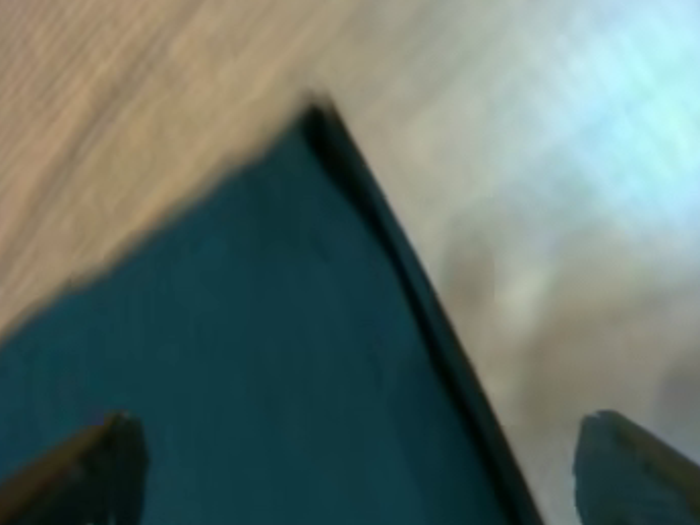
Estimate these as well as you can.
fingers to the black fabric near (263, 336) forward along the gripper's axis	9cm
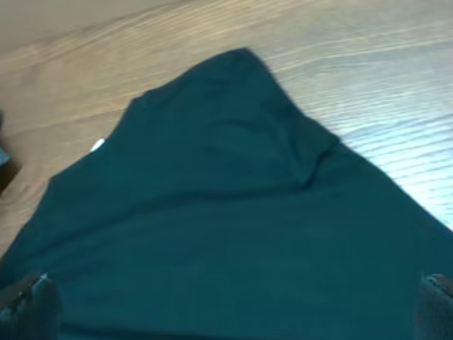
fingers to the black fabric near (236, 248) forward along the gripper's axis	34cm
